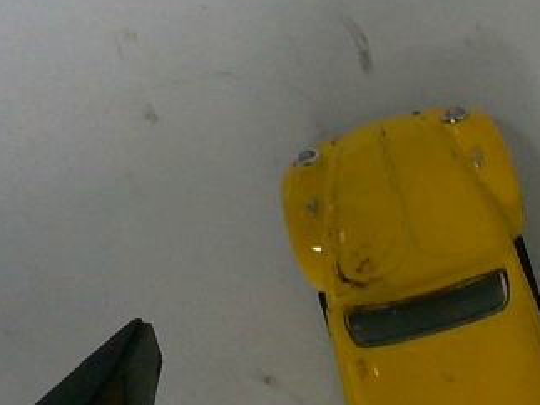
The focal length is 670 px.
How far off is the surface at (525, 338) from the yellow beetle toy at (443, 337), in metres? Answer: 0.014 metres
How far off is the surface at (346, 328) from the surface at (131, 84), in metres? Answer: 0.081 metres
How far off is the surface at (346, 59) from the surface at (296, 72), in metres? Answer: 0.012 metres
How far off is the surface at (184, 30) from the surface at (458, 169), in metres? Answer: 0.076 metres
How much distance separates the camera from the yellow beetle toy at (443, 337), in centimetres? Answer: 10.9 centimetres
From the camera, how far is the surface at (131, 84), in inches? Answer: 6.3 inches
